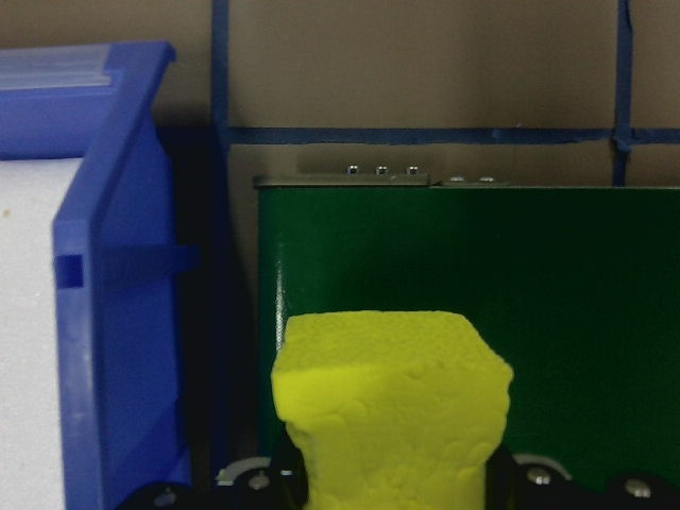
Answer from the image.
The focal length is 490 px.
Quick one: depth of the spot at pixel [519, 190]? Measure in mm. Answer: Roughly 219 millimeters
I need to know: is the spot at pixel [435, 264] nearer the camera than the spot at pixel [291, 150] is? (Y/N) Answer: Y
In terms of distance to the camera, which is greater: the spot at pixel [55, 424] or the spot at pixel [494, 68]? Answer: The spot at pixel [494, 68]
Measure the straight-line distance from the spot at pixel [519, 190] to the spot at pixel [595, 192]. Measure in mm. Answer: Roughly 34 millimeters
